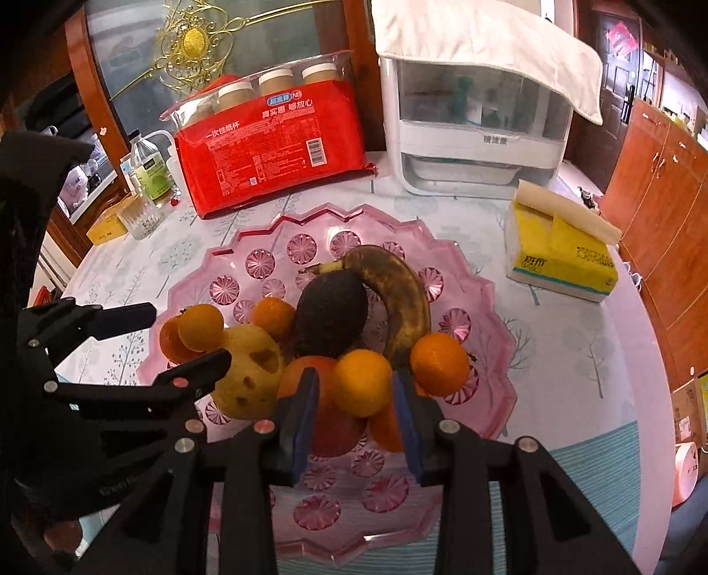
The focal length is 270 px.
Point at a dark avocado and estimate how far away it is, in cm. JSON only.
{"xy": [332, 306], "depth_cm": 19.9}
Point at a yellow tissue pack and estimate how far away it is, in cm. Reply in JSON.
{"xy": [549, 254], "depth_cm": 21.1}
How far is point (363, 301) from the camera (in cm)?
20.5
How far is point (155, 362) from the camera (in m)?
0.174
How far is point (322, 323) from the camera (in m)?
0.197
